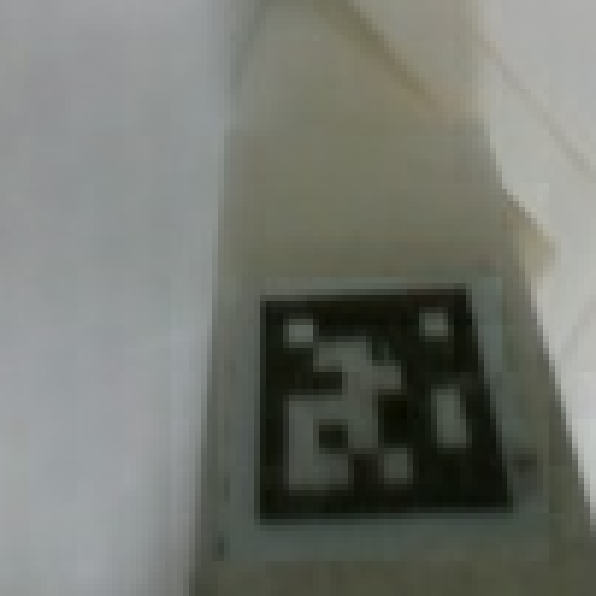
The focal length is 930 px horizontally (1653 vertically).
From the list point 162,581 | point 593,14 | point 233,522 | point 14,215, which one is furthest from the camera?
point 162,581

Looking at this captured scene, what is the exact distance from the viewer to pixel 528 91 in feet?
0.362

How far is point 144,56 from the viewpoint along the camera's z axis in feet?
0.454

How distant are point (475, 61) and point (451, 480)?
47 millimetres

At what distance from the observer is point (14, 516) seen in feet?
0.544

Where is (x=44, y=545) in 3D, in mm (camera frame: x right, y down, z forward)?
(-45, 25, 167)

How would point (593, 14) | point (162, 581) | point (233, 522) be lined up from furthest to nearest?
1. point (162, 581)
2. point (593, 14)
3. point (233, 522)

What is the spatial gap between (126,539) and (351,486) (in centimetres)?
10.3

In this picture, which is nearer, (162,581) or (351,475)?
(351,475)

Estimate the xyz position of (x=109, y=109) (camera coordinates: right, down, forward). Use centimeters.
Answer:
(-2.9, -1.6, 14.1)

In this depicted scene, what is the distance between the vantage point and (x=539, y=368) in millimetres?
76

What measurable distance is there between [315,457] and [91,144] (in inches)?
3.18

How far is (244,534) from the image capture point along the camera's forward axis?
0.068 metres

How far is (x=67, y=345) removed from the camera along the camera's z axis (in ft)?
0.506

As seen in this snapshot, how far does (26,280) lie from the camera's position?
0.151 metres

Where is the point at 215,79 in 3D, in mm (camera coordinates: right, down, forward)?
(-12, -18, 139)

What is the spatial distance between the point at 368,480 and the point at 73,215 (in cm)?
8.8

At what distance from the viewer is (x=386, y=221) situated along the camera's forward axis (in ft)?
0.288

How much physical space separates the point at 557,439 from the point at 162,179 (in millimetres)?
85

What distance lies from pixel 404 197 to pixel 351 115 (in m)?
0.021

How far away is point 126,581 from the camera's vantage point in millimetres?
169
